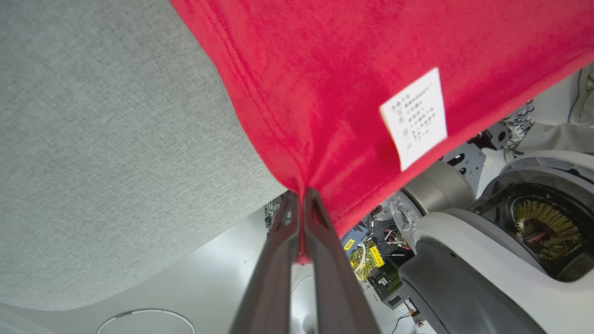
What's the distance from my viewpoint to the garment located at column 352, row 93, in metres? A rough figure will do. About 0.14 m.
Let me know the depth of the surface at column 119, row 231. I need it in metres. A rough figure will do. Its depth is about 0.17 m.
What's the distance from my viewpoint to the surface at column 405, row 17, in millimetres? About 136 mm.
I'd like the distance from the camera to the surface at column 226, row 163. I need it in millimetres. It's roughly 160 mm from the lens.
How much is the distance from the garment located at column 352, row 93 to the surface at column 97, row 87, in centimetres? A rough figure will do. 15 cm
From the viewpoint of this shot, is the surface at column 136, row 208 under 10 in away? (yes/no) yes
